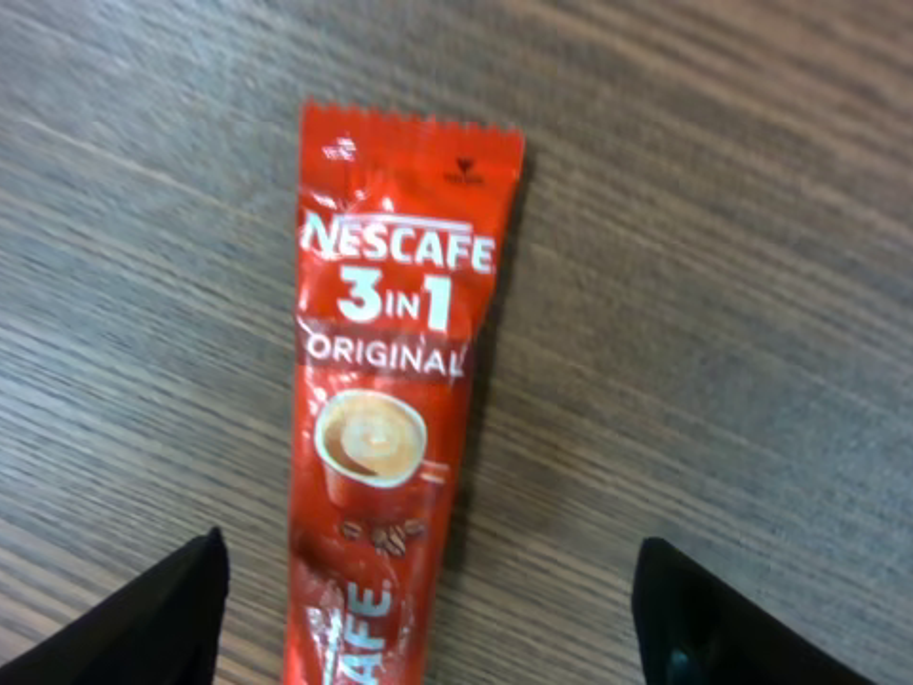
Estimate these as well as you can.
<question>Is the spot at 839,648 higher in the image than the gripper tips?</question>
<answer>No.</answer>
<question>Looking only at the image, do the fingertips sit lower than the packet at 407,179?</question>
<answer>Yes.</answer>
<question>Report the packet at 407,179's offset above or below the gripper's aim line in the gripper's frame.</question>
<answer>Up 0.054 metres.</answer>
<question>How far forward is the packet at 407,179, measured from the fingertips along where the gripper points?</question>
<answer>About 0.026 metres.</answer>
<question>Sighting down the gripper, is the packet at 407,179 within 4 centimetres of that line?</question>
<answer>No</answer>
